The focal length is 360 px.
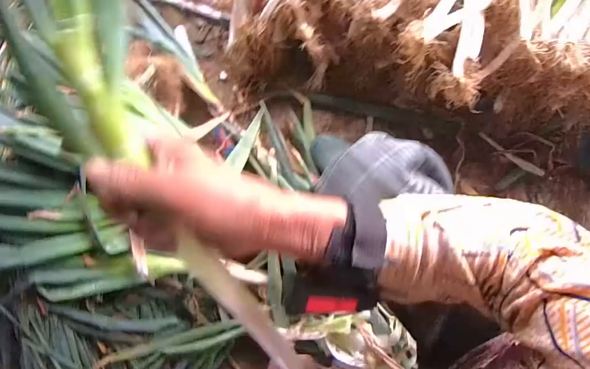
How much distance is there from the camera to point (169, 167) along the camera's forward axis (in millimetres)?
201

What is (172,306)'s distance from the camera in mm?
770

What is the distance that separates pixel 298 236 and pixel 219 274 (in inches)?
3.11

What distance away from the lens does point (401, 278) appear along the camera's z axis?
0.233 m

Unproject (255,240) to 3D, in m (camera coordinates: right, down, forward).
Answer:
(-0.025, 0.035, 0.218)

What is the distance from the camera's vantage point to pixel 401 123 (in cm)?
73.6

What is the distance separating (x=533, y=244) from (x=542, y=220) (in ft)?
0.083

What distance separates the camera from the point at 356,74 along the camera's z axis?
0.726 metres

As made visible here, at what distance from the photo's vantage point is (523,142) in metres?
0.641

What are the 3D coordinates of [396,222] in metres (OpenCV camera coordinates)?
(0.065, 0.026, 0.225)

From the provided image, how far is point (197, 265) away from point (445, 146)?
0.633 meters

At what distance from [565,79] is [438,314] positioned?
505 millimetres

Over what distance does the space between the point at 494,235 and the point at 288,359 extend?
0.224 meters

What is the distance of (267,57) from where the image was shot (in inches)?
29.95

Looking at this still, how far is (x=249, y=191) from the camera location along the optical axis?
211mm

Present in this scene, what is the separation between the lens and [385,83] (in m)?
0.708

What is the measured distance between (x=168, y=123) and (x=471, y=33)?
61.2cm

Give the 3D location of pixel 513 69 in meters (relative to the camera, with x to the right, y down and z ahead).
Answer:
(0.406, -0.207, 0.544)
